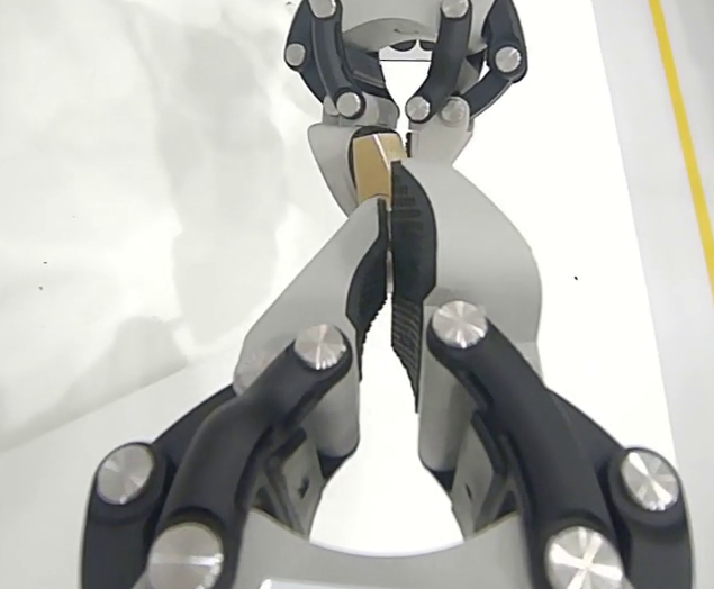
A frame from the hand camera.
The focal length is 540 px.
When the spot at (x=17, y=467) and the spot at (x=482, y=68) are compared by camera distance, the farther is the spot at (x=17, y=467).
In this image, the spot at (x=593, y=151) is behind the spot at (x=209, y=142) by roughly 16 cm.
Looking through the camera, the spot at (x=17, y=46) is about 26 cm away.
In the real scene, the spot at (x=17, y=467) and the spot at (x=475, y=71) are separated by 26 cm, point to point.
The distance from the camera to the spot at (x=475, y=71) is 17 cm.
